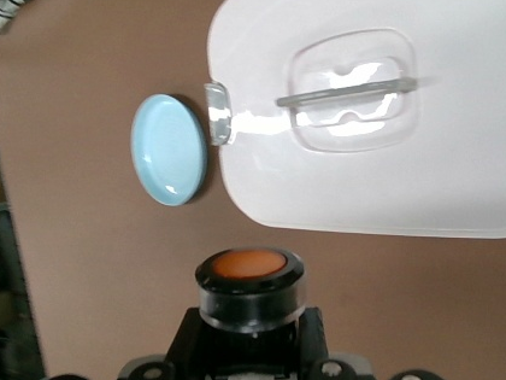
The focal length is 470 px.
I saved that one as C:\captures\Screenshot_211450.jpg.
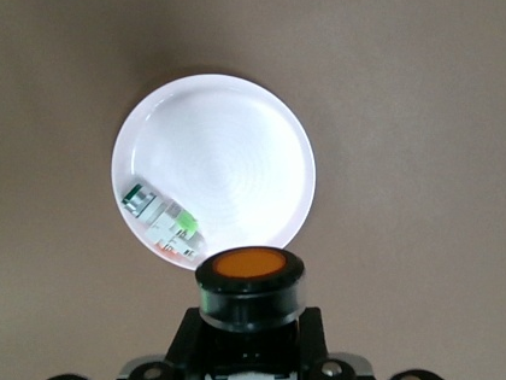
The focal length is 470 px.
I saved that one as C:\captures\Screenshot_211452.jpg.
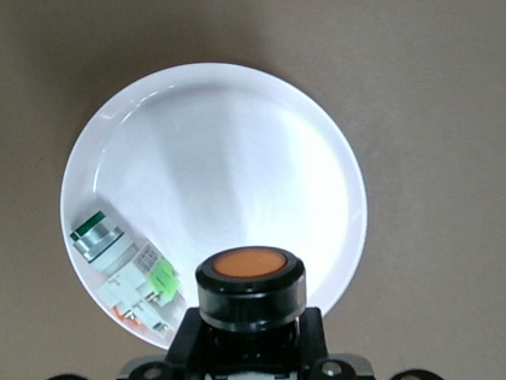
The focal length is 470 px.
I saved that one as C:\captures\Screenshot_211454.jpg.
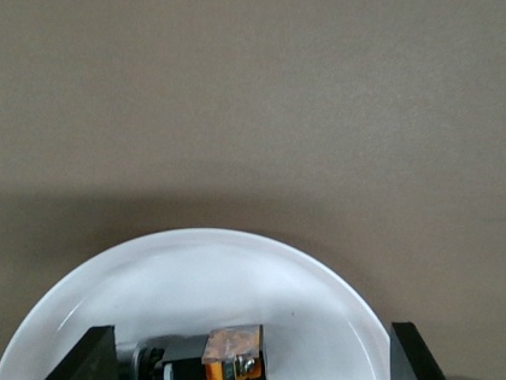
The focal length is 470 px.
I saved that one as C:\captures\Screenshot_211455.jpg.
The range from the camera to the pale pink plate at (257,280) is 21.7 centimeters.
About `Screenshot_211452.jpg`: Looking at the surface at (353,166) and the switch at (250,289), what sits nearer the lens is the switch at (250,289).
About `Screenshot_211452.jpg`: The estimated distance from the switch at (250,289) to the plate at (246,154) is 30.6 centimeters.
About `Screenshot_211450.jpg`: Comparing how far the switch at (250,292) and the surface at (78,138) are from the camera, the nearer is the switch at (250,292).
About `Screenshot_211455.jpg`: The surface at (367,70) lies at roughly 21.6 centimeters from the camera.
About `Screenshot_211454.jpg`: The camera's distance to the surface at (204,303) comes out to 14.2 centimeters.
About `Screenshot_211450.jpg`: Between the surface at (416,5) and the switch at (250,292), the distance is 28.6 centimeters.
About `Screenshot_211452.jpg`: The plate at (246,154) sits 43.3 centimeters from the camera.
